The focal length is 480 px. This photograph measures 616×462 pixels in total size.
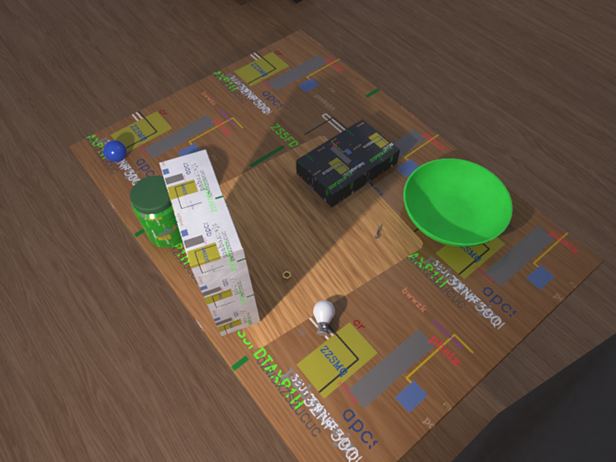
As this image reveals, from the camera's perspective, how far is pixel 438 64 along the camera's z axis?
231.7 cm

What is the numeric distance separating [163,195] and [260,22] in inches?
79.96

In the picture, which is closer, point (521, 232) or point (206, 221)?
point (206, 221)

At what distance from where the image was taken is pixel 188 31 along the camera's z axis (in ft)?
8.085

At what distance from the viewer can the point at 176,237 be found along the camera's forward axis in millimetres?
808

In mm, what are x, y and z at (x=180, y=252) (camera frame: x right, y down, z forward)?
(-217, 36, 823)

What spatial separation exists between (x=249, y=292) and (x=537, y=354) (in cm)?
125.0

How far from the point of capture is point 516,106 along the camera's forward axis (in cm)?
215.9

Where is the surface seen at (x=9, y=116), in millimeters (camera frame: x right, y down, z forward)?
(-1323, -507, 2146)

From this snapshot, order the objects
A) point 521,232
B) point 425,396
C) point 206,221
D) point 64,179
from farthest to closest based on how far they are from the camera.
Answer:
point 64,179 > point 521,232 > point 425,396 > point 206,221

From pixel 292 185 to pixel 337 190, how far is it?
9.9cm

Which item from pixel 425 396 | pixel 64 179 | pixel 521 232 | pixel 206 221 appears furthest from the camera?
pixel 64 179

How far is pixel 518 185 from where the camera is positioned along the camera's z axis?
1.921m

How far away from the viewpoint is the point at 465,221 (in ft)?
2.784

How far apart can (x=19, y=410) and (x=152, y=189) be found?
1.134m

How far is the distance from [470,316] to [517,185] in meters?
1.335

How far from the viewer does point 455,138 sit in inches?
81.06

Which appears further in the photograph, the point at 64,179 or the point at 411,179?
the point at 64,179

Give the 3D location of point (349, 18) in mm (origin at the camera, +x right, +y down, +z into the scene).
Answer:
(218, -1108, 2518)

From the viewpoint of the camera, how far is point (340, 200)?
0.874m

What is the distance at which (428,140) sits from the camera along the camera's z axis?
95.7 centimetres

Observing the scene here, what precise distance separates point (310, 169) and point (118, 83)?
1748mm
